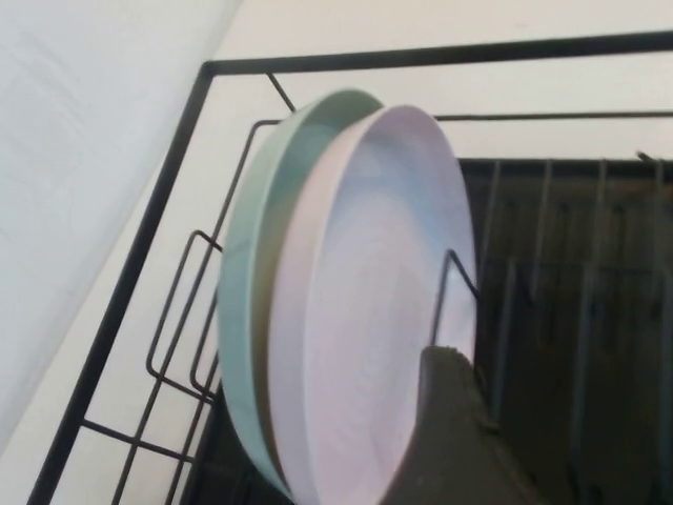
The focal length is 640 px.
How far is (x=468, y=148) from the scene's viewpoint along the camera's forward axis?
0.460m

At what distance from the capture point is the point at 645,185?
0.382 metres

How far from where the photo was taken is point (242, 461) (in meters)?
0.433

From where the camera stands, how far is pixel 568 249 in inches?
15.32

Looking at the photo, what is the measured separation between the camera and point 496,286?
0.399 metres

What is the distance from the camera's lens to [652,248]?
0.365 metres

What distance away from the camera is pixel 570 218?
0.396 m

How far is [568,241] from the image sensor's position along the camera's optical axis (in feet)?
1.284

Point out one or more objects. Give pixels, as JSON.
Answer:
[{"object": "teal plate", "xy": [245, 285]}, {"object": "pink plate", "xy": [368, 306]}]

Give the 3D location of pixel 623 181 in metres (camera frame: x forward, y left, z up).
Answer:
(0.390, -0.172, 0.047)
